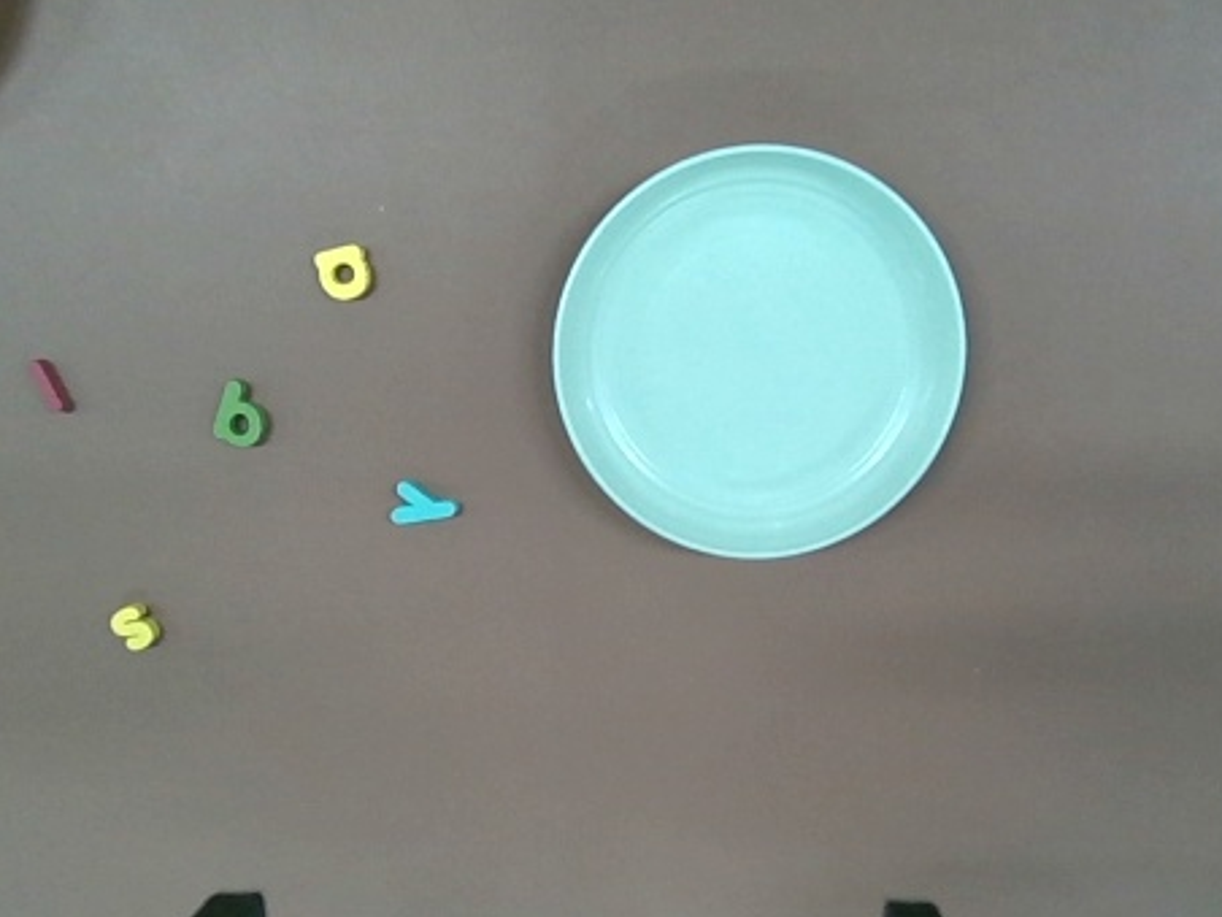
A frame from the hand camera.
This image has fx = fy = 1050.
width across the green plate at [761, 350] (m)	0.200
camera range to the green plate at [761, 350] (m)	0.525
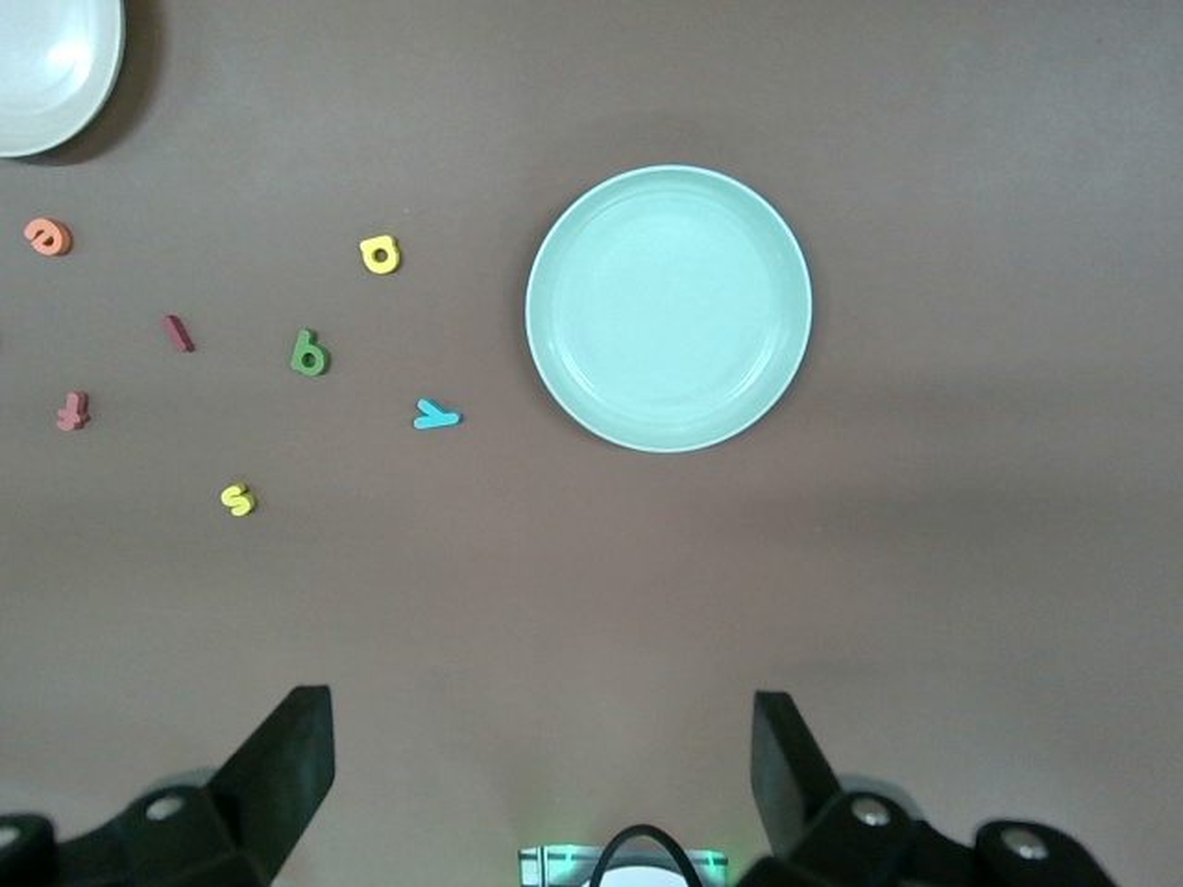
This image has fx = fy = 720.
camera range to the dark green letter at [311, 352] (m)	0.537
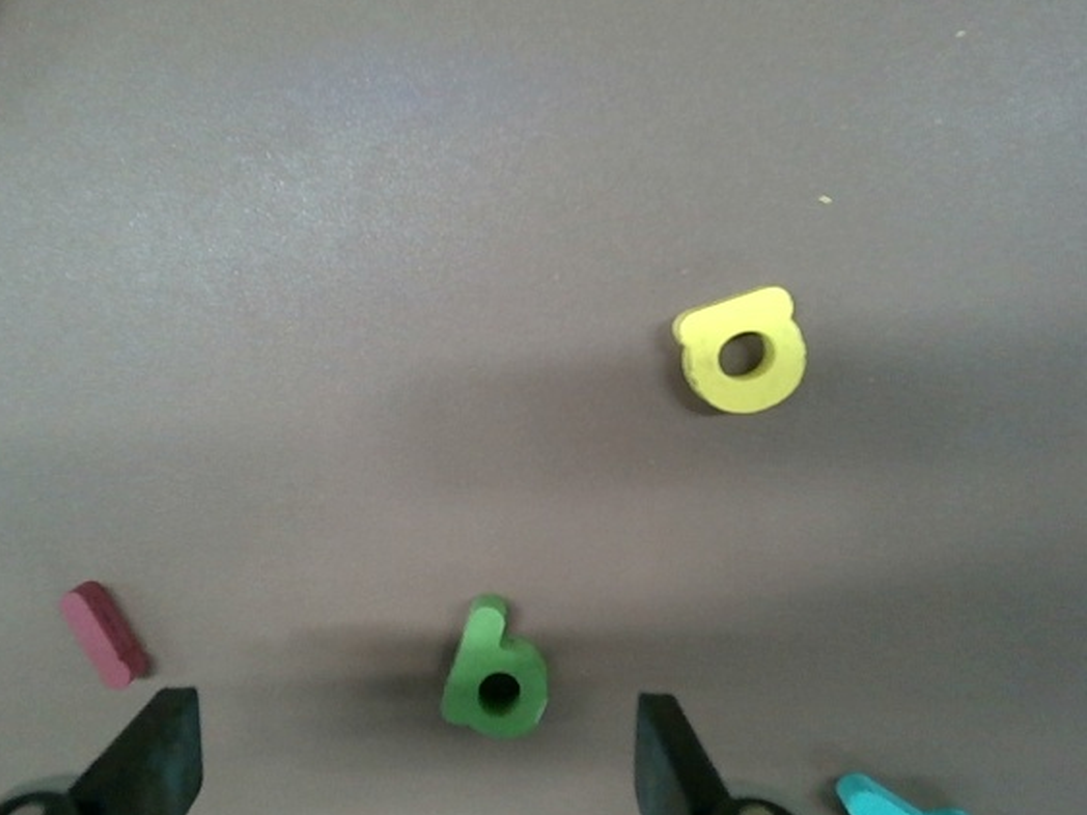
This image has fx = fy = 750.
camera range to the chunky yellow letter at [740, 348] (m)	0.167
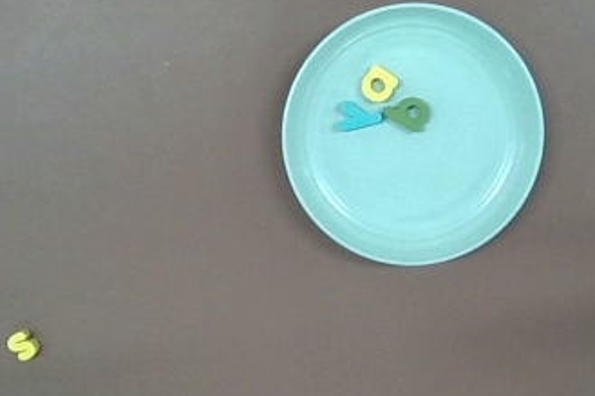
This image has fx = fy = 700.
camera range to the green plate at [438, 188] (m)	0.563
